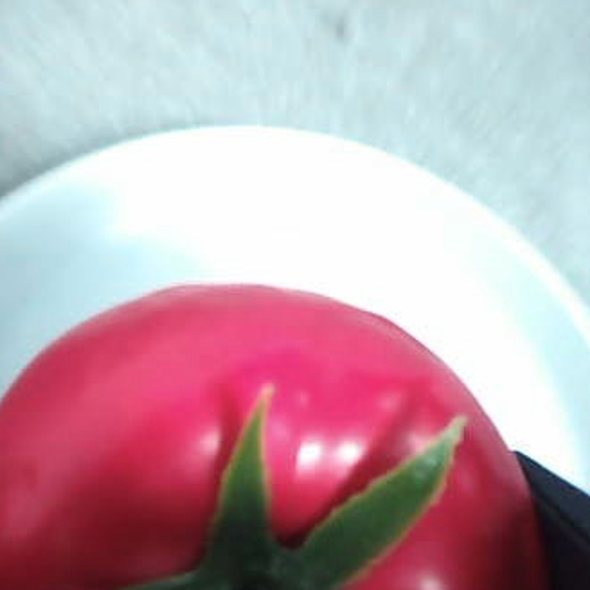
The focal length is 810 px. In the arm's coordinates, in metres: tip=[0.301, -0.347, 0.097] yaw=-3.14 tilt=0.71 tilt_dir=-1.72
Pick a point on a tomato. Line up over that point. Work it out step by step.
Tomato: at (254, 481)
Spot straight below the gripper: (263, 479)
Gap right in the picture ≈ -0.005 m
Gap up in the picture ≈ -0.003 m
Picture right, in the arm's axes = (cos(yaw), sin(yaw)) = (cos(-3.14), sin(-3.14)) = (-1.000, -0.002)
Picture up, in the arm's axes = (-sin(yaw), cos(yaw)) = (0.002, -1.000)
Move = gap right × picture right + gap up × picture up = -0.005 × (-1.000, -0.002) + (-0.003) × (0.002, -1.000) = (0.005, 0.003) m
New position = tip + move = (0.301, -0.347) + (0.005, 0.003) = (0.306, -0.344) m
Distance to move = √(0.005² + 0.003²) = 0.006 m
Already lined up (within 0.02 m)? 0.006 < 0.02, so yes
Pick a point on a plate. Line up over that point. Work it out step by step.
Plate: at (26, 281)
Spot straight below the gripper: (263, 479)
Gap right in the picture ≈ -0.049 m
Gap up in the picture ≈ 0.052 m
Picture right, in the arm's axes = (cos(yaw), sin(yaw)) = (cos(-3.14), sin(-3.14)) = (-1.000, -0.002)
Picture up, in the arm's axes = (-sin(yaw), cos(yaw)) = (0.002, -1.000)
Move = gap right × picture right + gap up × picture up = -0.049 × (-1.000, -0.002) + 0.052 × (0.002, -1.000) = (0.049, -0.052) m
New position = tip + move = (0.301, -0.347) + (0.049, -0.052) = (0.350, -0.399) m
Distance to move = √(0.049² + (-0.052)²) = 0.071 m
Already lined up (within 0.02 m)? 0.071 ≥ 0.02, so no
